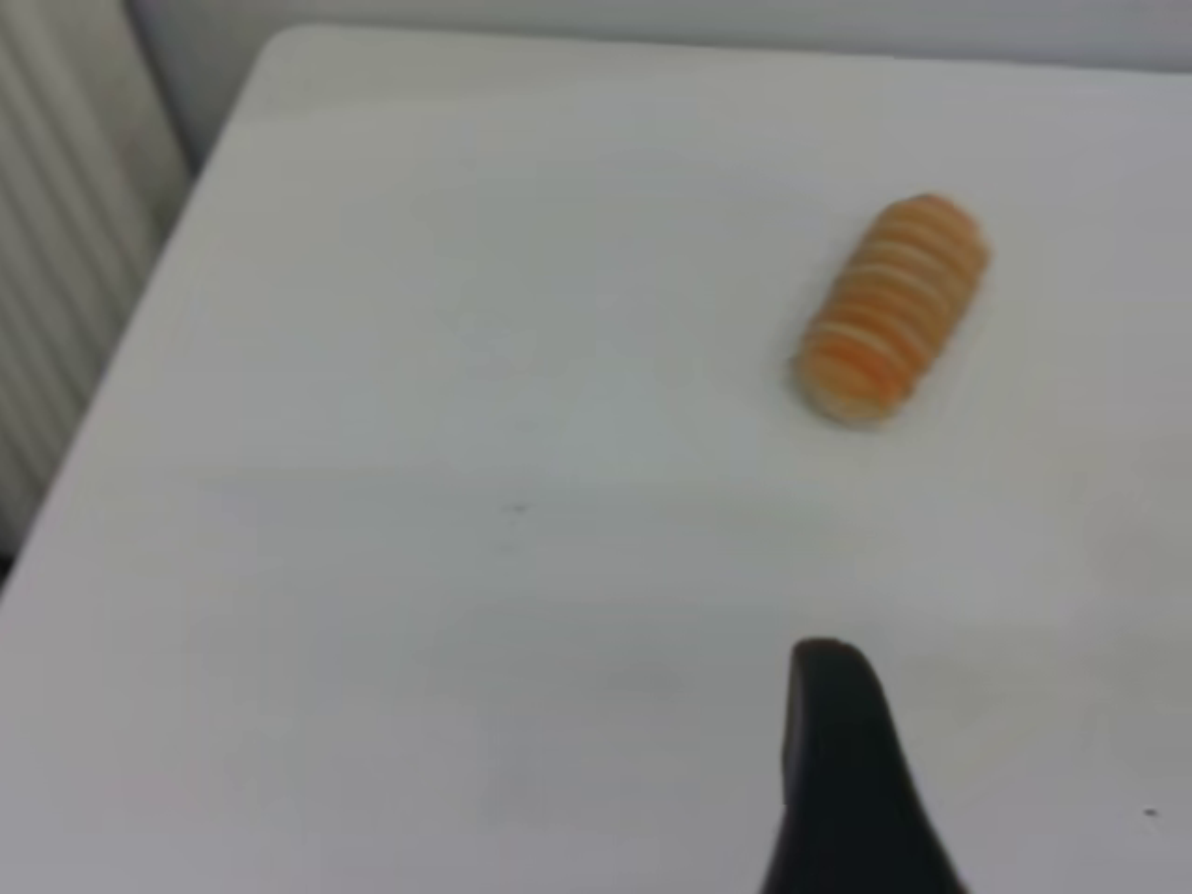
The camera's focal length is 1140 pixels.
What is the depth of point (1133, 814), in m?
0.46
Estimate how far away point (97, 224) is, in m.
0.72
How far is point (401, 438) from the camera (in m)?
0.56
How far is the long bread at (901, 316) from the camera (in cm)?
57.4
